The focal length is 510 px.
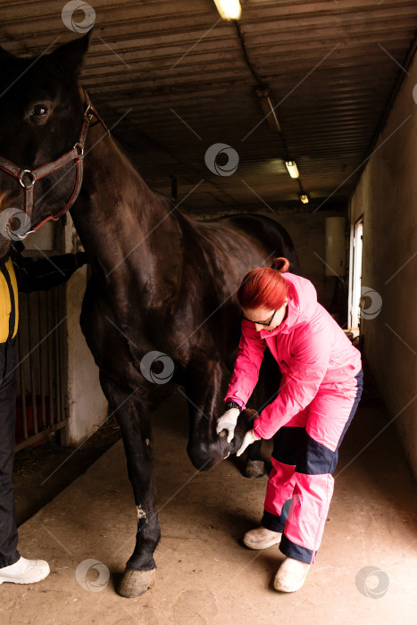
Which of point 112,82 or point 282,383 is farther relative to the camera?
point 112,82

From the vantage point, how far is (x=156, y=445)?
388cm

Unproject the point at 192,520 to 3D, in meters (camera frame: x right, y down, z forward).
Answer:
(-0.09, 1.12, 2.72)

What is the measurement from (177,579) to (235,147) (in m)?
5.53

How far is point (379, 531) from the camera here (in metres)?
2.54

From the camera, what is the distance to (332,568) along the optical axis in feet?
7.41

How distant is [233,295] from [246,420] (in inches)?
28.9

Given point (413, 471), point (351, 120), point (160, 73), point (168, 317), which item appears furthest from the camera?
point (351, 120)

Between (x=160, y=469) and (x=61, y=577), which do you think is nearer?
(x=61, y=577)

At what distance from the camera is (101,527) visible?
267 cm

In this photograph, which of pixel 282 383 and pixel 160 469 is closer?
pixel 282 383

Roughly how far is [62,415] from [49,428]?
21cm

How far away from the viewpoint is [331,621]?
75.9 inches

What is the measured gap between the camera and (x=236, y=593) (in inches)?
82.9

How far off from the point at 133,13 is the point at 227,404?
7.82 ft

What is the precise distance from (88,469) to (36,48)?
288 cm

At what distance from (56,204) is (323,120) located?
439cm

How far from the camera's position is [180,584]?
218cm

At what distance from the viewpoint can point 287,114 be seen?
5219mm

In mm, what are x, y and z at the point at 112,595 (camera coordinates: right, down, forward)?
(-403, 1186, 2119)

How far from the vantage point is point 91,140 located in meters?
1.86

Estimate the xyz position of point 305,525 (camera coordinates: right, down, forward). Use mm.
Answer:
(404, 883, 2102)

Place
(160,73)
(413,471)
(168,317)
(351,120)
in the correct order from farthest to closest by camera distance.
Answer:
(351,120) → (160,73) → (413,471) → (168,317)
